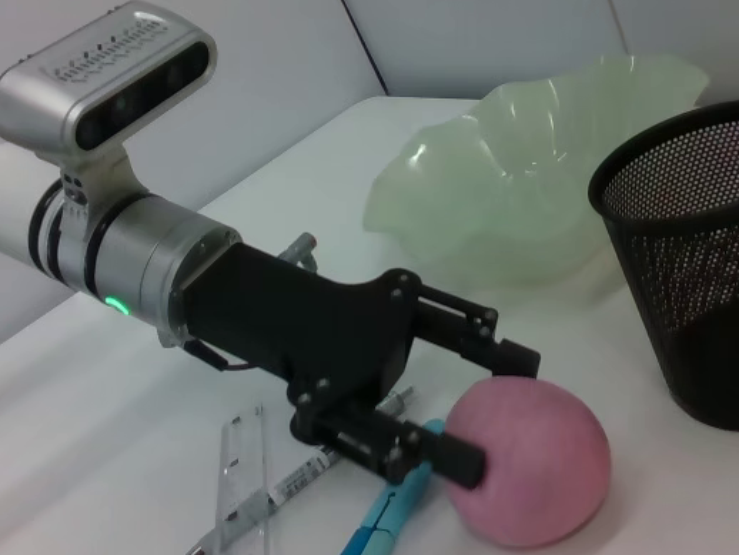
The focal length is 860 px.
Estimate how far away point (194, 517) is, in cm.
46.1
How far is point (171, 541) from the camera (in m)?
0.451
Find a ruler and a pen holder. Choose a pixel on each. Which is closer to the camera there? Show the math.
Ruler: pixel (241, 520), depth ≈ 42.4 cm
Pen holder: pixel (691, 187), depth ≈ 36.9 cm
Compare the depths: 36.9 < 42.4
Closer to the camera: pen holder
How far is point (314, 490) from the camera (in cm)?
43.4
